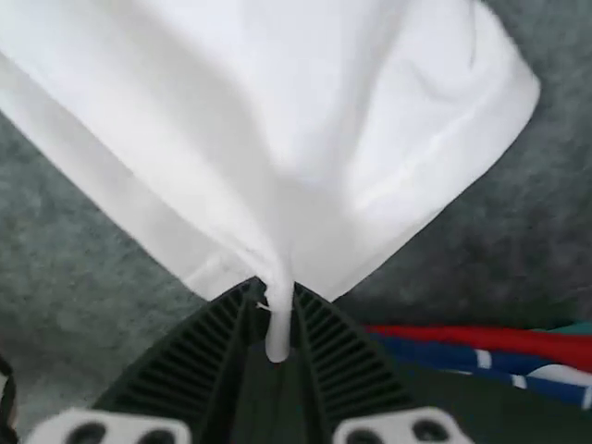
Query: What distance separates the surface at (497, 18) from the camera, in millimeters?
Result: I'd estimate 136 mm.
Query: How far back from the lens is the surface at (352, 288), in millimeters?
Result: Depth: 187 mm.
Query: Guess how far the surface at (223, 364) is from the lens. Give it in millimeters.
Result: 93 mm or so.
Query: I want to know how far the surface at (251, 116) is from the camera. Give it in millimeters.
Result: Roughly 149 mm from the viewpoint.
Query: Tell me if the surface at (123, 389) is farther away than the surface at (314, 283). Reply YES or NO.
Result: NO
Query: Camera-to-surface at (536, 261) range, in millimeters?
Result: Depth: 176 mm.
